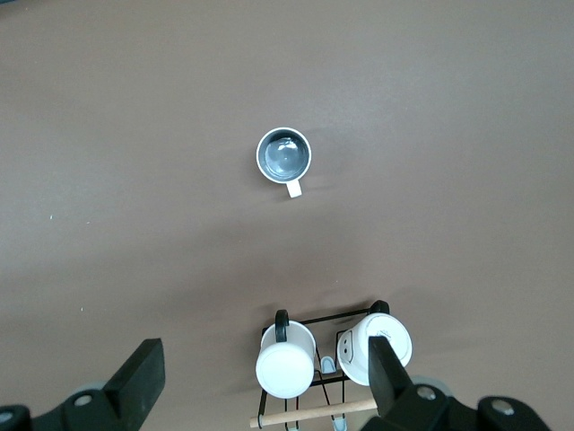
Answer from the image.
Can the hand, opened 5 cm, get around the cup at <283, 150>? no
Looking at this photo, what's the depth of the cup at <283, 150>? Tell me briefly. The depth of the cup at <283, 150> is 57.1 cm.
